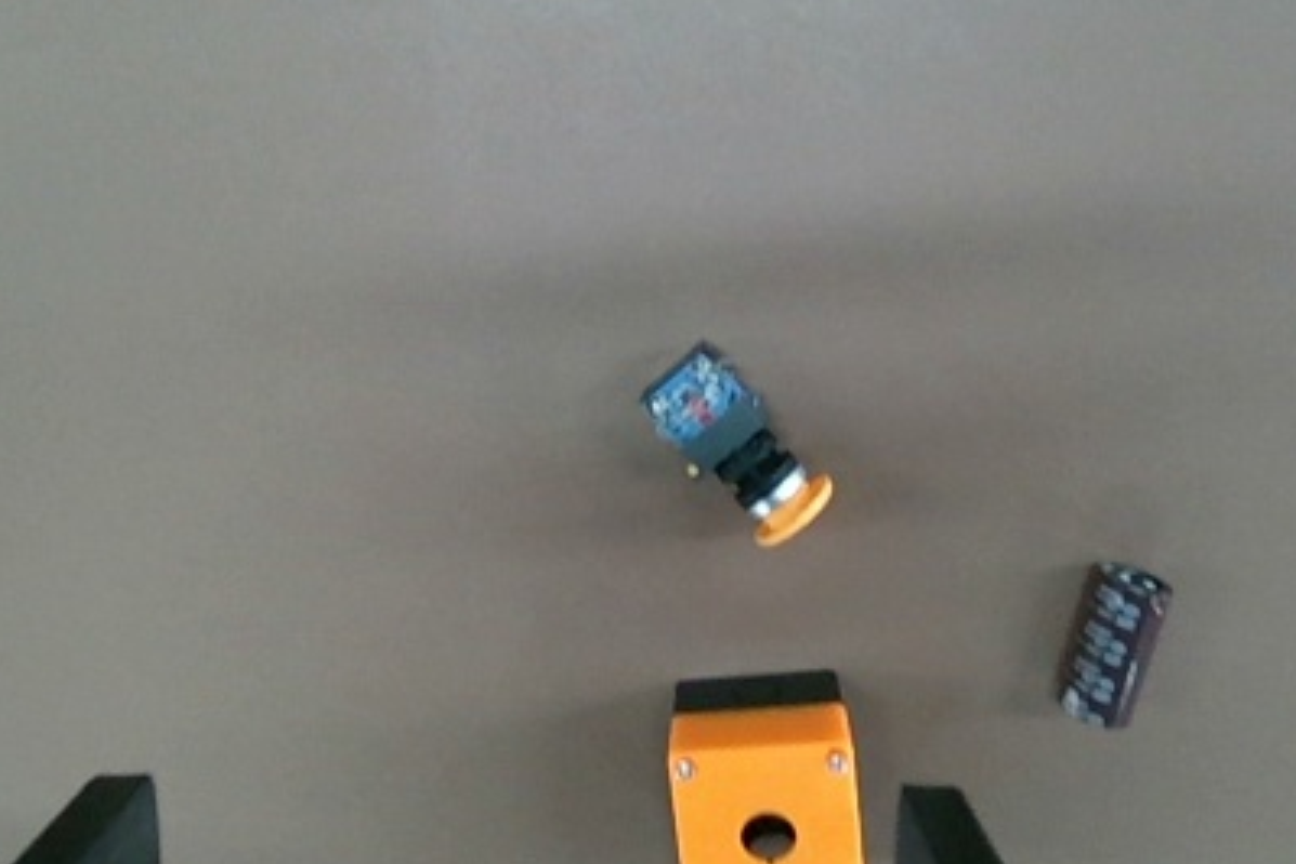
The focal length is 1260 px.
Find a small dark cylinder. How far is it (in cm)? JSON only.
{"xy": [1118, 648], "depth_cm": 49.8}
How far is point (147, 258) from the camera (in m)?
0.52
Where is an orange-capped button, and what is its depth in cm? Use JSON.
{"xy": [735, 443], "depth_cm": 49.0}
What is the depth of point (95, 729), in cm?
57.1
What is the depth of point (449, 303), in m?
0.52
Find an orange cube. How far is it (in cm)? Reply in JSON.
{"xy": [764, 807], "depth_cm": 48.7}
